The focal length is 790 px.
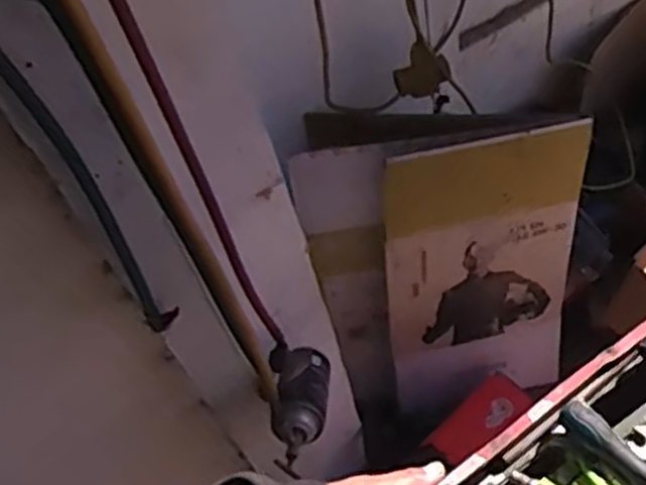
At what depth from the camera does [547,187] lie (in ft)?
4.03

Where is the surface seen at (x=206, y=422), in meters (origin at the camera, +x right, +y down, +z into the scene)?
(-0.149, 0.239, 1.082)

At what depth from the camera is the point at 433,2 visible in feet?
3.95

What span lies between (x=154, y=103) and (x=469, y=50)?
86.3cm

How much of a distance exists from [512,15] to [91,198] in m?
0.96

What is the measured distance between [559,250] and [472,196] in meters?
0.23

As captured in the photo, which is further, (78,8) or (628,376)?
(628,376)

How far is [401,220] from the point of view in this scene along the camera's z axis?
48.99 inches

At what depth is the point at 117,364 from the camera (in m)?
0.88

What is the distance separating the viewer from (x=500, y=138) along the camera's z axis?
116.2cm

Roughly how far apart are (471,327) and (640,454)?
763 millimetres

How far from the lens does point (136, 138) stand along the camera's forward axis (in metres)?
0.64

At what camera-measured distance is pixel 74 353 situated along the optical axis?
850 mm

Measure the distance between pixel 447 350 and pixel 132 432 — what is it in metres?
0.68

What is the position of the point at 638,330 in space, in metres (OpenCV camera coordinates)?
(0.307, 0.086, 0.730)

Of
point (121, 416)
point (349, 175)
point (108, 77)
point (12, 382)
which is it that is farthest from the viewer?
point (349, 175)

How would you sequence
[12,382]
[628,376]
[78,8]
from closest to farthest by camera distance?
[78,8], [628,376], [12,382]

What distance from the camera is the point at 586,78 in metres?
1.53

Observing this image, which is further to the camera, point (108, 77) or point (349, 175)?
point (349, 175)

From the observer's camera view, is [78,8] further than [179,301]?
No

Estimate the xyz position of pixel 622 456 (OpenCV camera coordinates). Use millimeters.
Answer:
(264, 189, 664)

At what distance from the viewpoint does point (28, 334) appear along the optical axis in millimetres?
817

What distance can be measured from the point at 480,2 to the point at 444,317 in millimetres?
548
